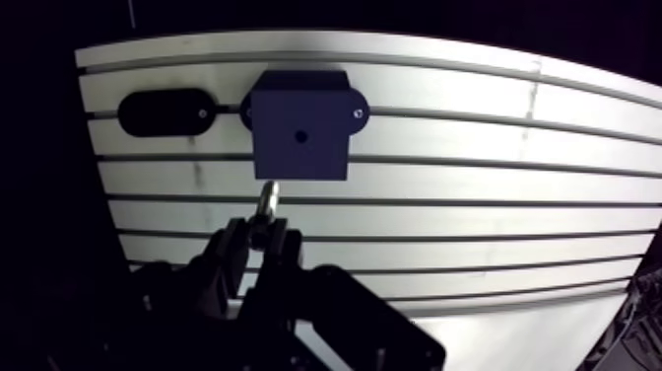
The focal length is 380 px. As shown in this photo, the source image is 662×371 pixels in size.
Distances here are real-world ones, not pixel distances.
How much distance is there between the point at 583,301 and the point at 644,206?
184 millimetres

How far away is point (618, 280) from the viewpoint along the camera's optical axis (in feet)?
1.614

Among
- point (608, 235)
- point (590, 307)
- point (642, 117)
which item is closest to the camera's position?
point (642, 117)

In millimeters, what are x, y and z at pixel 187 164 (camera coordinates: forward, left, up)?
(372, 144, 33)

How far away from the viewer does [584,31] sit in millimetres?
299

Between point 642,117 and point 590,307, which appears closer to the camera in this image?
point 642,117

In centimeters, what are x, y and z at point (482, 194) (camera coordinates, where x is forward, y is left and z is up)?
(39.7, -17.3, 0.1)

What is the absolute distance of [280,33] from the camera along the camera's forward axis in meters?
0.308

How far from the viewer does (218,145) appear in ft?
1.190

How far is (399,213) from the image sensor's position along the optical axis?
0.408 metres

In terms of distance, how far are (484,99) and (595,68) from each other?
0.146 m

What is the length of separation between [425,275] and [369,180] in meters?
0.158

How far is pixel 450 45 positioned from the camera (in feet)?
1.031

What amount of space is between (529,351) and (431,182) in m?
0.411

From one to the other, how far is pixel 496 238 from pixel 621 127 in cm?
21.7

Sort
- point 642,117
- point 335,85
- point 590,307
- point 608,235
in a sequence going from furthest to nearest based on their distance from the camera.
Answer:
point 590,307, point 608,235, point 642,117, point 335,85

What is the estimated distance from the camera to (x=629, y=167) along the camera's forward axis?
1.241 ft

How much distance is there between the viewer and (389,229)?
0.419 m

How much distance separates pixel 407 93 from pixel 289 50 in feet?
0.378

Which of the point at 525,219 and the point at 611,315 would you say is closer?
the point at 525,219

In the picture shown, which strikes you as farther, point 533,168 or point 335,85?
point 533,168

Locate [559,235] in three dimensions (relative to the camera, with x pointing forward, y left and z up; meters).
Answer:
(0.436, -0.311, -0.053)

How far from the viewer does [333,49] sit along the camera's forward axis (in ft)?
1.041
